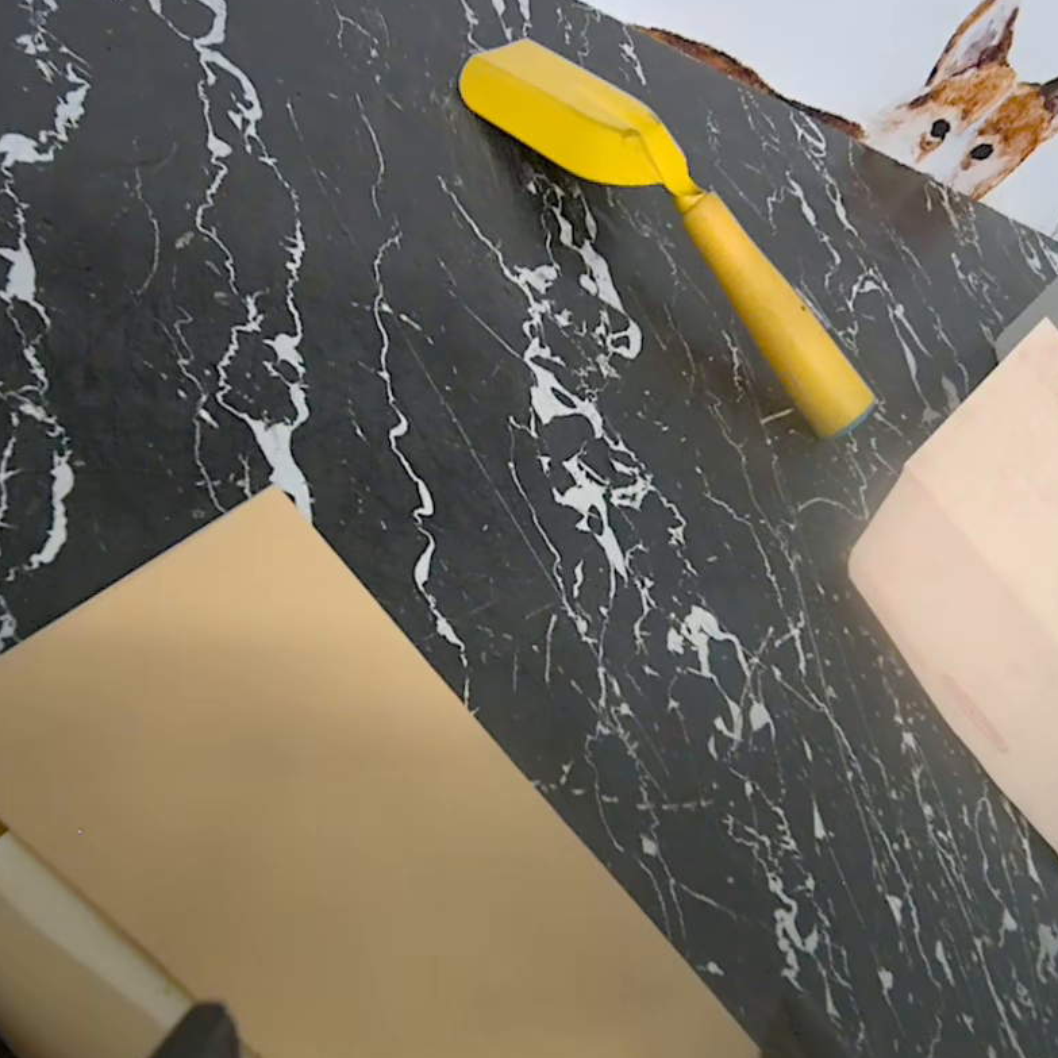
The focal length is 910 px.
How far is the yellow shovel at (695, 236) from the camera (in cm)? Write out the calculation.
Real span ≈ 19.3 cm
Edges: (496, 49), (872, 402)
Apparent span = √((872 - 496)² + (402 - 49)²) = 516 px
Distance from the camera = focal length · real span / apparent span = 910 · 19.3 / 516 = 34.0 cm
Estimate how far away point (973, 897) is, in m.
0.28
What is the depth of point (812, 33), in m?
0.52
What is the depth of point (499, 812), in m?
0.21
